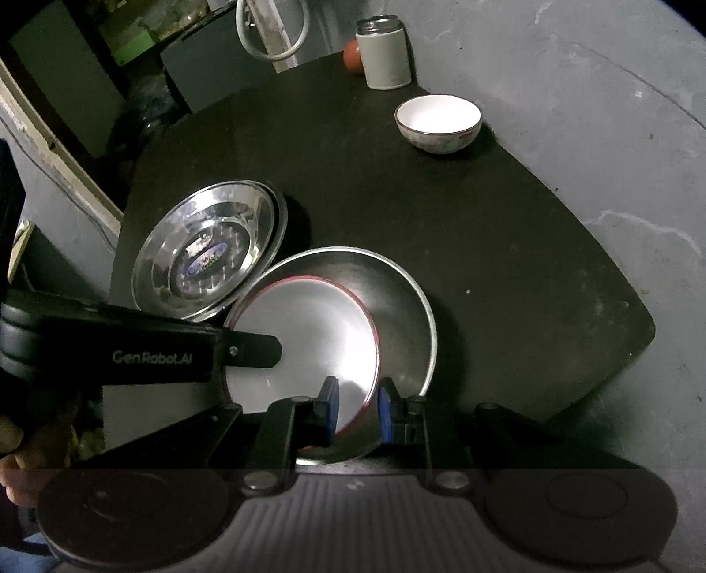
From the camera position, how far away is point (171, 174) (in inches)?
16.32

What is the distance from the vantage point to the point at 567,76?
0.161 metres

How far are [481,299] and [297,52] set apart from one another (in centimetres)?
85.0

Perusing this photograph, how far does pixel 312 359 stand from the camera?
0.575 feet

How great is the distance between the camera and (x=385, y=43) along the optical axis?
32.5 centimetres

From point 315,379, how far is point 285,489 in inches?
4.75

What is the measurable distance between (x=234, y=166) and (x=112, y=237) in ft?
2.832

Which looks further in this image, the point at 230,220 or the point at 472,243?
the point at 230,220

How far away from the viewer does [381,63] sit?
35.4 cm

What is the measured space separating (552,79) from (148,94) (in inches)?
77.17

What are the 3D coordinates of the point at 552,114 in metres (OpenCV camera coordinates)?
(0.159, -0.159, 0.203)

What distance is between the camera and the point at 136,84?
1.258 m

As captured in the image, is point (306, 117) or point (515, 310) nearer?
point (515, 310)

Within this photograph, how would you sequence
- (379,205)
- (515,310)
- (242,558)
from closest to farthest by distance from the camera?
(242,558) < (515,310) < (379,205)

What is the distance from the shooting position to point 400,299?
0.570ft

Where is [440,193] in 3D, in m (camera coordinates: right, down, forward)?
(0.071, -0.100, 0.274)

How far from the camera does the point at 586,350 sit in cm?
18.5

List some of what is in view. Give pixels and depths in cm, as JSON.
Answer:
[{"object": "steel dish", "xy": [397, 304], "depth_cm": 17.4}, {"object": "dark table", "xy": [508, 265], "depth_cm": 22.8}, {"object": "pale cylindrical flask", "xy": [383, 53], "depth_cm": 33.9}, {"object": "small white bowl", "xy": [437, 124], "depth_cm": 29.9}]
